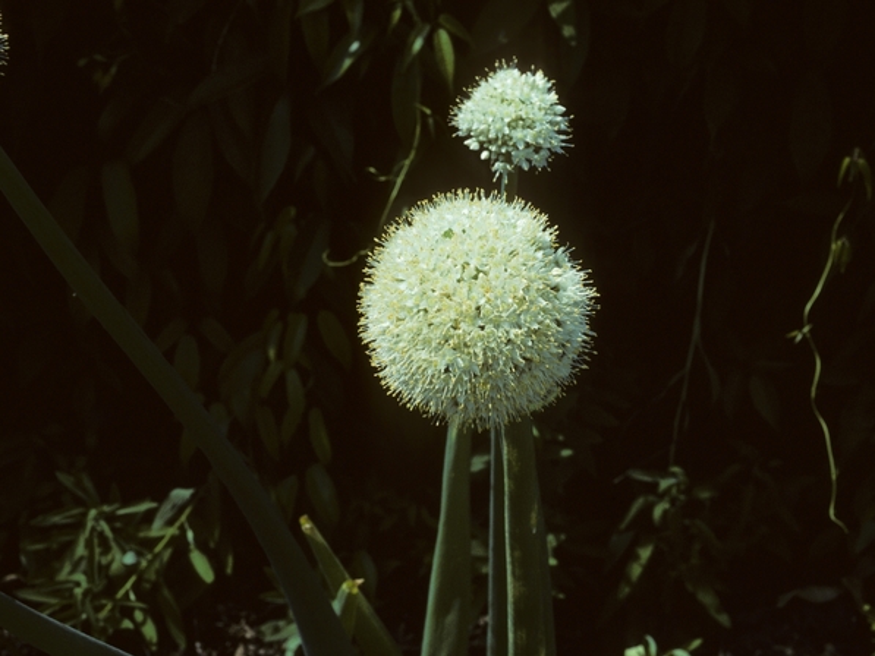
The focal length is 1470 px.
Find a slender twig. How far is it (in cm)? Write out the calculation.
Position in the image: (817, 360)
Edges: (837, 524), (849, 199)
Size in the image = sqrt((849 - 837)**2 + (524 - 199)**2) = 325 px
Actual size ~ 15.8 cm
Distance = focal length * actual size / size in the image = 1470 * 15.8 / 325 = 71.5 cm
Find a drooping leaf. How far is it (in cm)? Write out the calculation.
Position in the image: (274, 147)
Edges: (261, 201), (286, 94)
Size in the image = sqrt((286 - 261)**2 + (201 - 94)**2) = 110 px
Actual size ~ 5.3 cm
Distance = focal length * actual size / size in the image = 1470 * 5.3 / 110 = 70.8 cm
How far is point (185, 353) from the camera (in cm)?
75.2
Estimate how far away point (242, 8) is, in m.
0.721
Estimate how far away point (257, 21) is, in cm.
71.9
